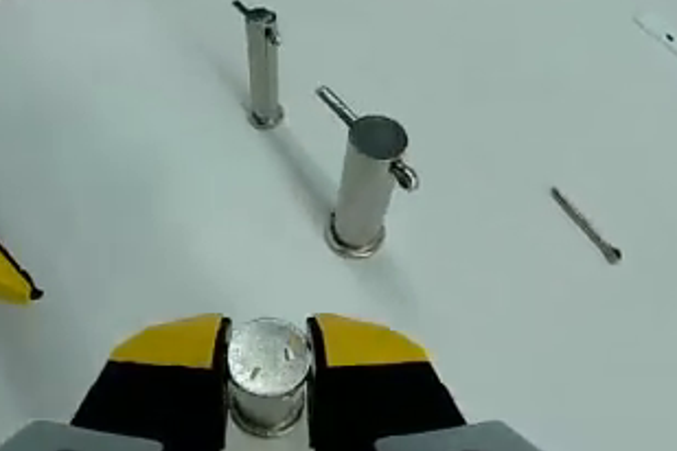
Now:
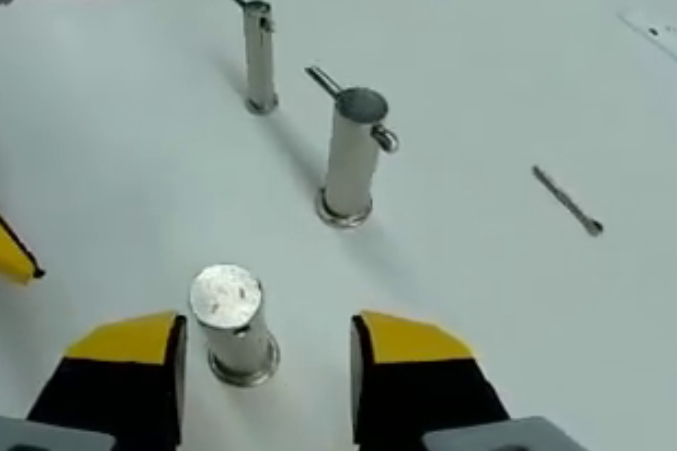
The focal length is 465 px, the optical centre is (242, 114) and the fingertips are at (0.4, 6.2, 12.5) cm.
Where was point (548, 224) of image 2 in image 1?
[565, 251]
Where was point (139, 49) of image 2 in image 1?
[136, 50]
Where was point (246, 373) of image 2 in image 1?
[270, 424]
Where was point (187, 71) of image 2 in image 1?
[186, 76]
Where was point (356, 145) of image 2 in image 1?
[371, 179]
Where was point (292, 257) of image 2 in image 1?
[300, 286]
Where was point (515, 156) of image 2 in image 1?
[529, 176]
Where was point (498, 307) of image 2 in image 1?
[511, 341]
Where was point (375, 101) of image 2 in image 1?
[393, 133]
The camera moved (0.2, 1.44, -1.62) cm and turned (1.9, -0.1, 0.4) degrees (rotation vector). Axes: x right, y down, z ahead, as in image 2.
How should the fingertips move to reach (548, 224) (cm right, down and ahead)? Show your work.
Same point in image 1: (565, 251)
Lens distortion: too large to triangulate
Estimated depth ≈ 18.5 cm
Right of the camera ≈ 14.8 cm
Down from the camera ≈ 5.3 cm
From the fingertips = (right, down, depth) − fingertips = (14.8, 5.3, 18.5) − (0.4, 6.2, 12.5) = (14.4, -0.9, 6.0) cm
Between the fingers? no
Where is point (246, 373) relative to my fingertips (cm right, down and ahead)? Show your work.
Same point in image 1: (270, 424)
Lens distortion: too large to triangulate
Estimated depth ≈ 14.7 cm
Right of the camera ≈ 0.1 cm
Down from the camera ≈ 9.2 cm
From the fingertips = (right, down, depth) − fingertips = (0.1, 9.2, 14.7) − (0.4, 6.2, 12.5) = (-0.3, 3.0, 2.2) cm
Between the fingers? no
